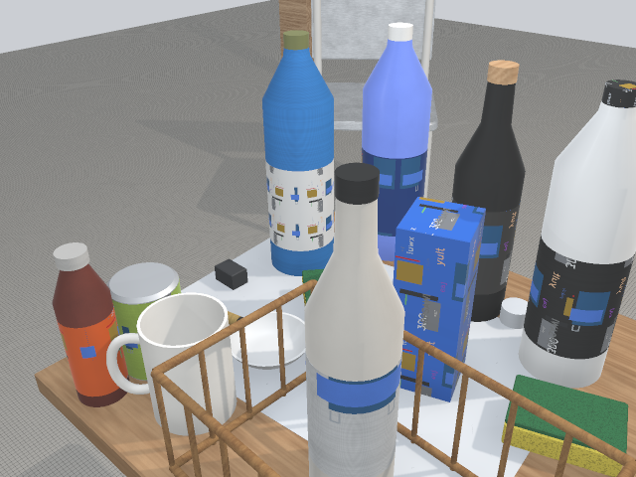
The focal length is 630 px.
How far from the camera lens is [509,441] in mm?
511

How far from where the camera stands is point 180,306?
0.636 m

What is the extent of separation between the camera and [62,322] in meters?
0.600

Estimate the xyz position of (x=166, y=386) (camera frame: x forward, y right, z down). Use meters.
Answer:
(0.503, -0.121, 0.118)

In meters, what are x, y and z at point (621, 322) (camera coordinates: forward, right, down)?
(0.760, 0.365, 0.101)

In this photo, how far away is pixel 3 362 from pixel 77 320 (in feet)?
4.228

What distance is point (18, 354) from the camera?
1723 mm

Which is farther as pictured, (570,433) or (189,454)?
(189,454)

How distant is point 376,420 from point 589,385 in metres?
0.302

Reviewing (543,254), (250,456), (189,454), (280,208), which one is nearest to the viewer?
(250,456)

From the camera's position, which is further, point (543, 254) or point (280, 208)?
point (280, 208)

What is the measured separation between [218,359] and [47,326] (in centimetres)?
142.4

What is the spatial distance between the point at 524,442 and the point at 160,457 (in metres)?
0.341

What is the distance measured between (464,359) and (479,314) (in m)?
0.084

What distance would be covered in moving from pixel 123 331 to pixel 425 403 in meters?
0.319

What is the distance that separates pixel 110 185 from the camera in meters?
2.646

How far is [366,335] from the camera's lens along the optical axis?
1.463ft

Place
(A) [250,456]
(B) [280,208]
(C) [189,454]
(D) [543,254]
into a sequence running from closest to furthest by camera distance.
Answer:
(A) [250,456]
(C) [189,454]
(D) [543,254]
(B) [280,208]

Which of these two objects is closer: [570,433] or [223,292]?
[570,433]

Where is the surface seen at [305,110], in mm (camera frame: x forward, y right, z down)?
(739, -15, -149)

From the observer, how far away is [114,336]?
630 mm

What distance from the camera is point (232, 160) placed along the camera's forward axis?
9.370ft

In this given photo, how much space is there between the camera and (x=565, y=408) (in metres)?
0.596
